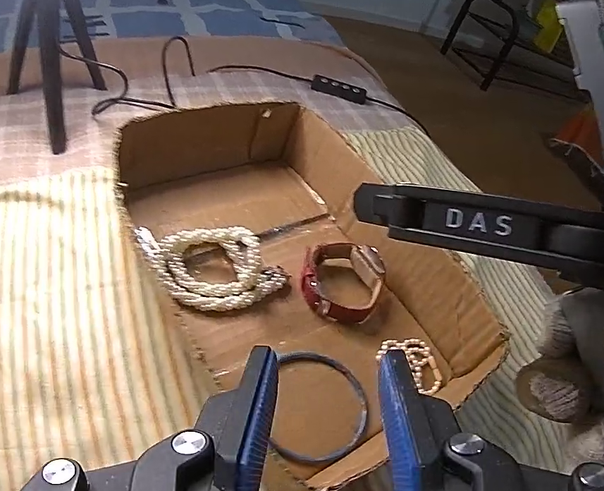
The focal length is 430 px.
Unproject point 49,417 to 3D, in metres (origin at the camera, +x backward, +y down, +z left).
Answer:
(-0.200, 0.095, 0.143)

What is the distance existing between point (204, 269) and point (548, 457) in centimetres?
28.8

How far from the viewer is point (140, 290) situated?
0.883ft

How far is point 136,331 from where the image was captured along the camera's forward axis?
25.0 cm

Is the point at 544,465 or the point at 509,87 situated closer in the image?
the point at 544,465

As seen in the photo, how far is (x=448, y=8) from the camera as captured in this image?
1908 millimetres

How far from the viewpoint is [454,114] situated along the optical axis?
141.1cm

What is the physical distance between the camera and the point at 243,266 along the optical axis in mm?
290

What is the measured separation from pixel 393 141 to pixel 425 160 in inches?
1.63

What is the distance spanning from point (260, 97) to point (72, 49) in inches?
9.90

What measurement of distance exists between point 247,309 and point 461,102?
149.1cm

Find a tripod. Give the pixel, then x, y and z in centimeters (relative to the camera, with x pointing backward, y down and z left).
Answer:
(43,37), at (-28.9, -17.4, 22.0)

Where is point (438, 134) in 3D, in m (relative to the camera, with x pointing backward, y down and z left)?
(-1.266, -0.345, -0.417)

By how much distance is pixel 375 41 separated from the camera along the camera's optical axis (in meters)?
1.693

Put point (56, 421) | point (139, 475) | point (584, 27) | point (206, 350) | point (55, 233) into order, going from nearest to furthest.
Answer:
point (139, 475) → point (584, 27) → point (56, 421) → point (206, 350) → point (55, 233)

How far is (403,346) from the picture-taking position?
11.19 inches

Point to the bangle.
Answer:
[363,396]

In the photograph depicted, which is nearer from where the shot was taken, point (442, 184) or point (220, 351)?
point (220, 351)

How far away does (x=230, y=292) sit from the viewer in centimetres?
27.7
